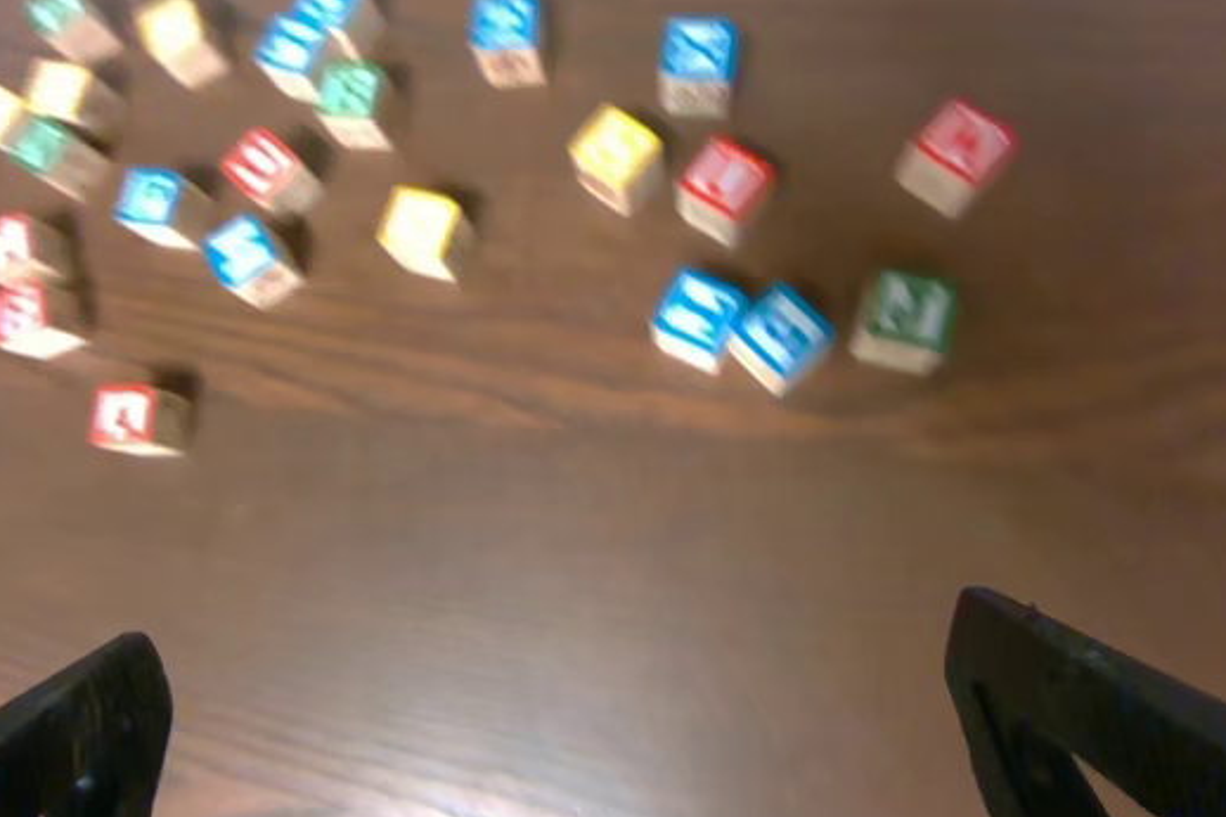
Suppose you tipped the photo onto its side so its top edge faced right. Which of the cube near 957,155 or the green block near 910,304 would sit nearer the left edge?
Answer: the green block
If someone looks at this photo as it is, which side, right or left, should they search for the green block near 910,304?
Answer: right
